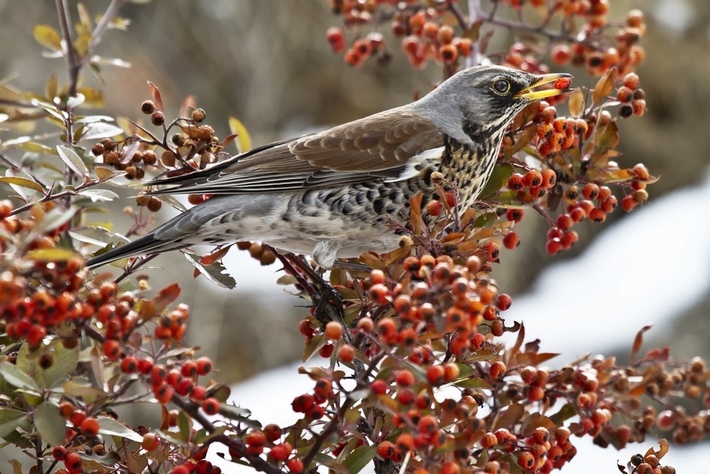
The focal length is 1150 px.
I'm curious how long the bird at pixel (351, 174) is. (Unit: mm)
Answer:
245 millimeters
